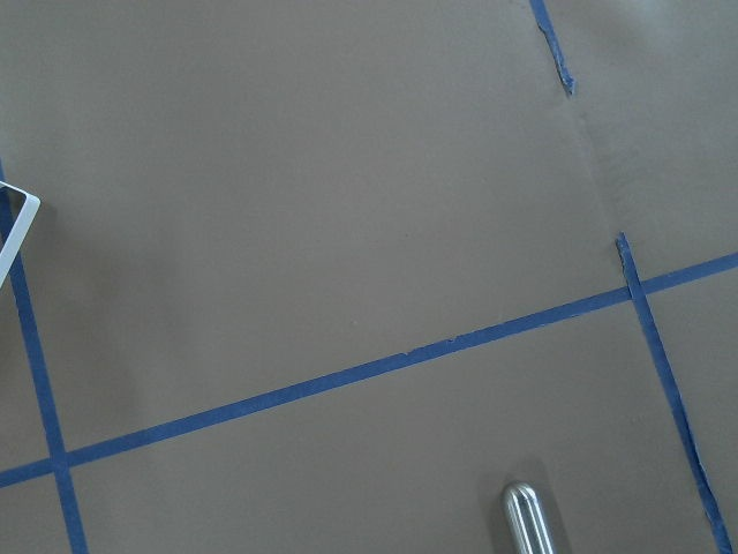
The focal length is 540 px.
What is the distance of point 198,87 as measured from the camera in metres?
0.38

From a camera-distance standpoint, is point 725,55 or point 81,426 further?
point 725,55

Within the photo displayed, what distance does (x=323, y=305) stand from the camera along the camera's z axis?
1.191 feet

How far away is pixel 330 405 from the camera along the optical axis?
1.166 feet

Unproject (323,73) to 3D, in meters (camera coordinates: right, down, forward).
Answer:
(-0.033, -0.147, 0.383)

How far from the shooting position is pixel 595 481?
355mm

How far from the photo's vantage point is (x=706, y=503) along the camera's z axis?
1.167 feet

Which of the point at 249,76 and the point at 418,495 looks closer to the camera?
the point at 418,495

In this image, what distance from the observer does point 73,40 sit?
379 mm

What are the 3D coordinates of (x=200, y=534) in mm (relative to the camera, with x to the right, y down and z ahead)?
(-109, 163, 343)

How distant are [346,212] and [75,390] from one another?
214mm

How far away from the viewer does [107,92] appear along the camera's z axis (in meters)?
0.38

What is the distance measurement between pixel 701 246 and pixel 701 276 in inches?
0.84

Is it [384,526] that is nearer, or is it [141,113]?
[384,526]

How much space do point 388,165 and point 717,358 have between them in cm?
26.4

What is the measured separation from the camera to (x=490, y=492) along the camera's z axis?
352 mm

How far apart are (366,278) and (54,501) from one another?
247 millimetres

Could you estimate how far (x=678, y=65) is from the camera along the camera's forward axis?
39.3 centimetres

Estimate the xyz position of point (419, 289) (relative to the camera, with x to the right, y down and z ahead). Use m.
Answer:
(0.034, 0.006, 0.367)

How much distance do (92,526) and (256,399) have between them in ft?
0.42

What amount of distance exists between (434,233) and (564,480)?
186mm
